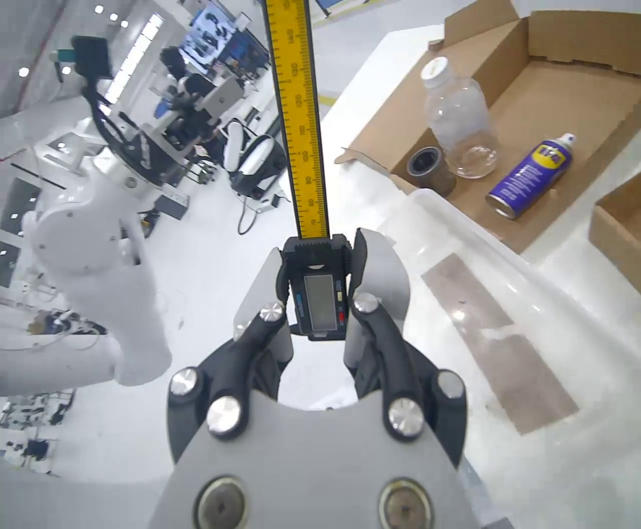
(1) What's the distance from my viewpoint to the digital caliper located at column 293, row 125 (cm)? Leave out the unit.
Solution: 9.9
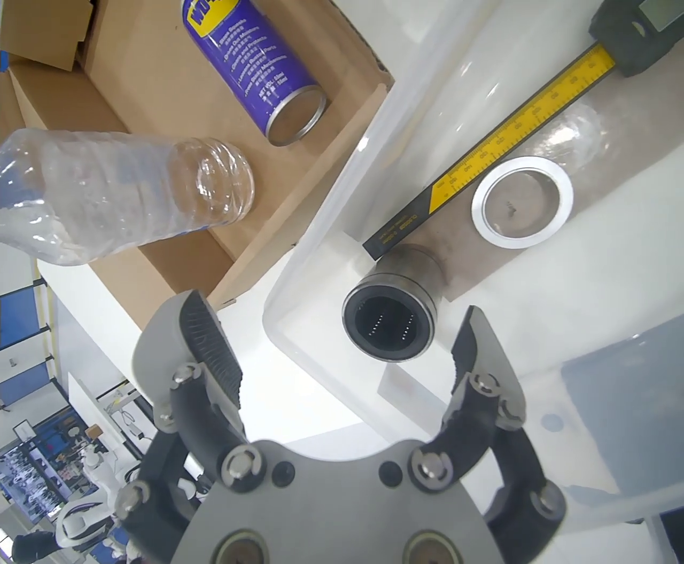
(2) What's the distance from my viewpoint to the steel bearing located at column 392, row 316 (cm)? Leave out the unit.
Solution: 14.3
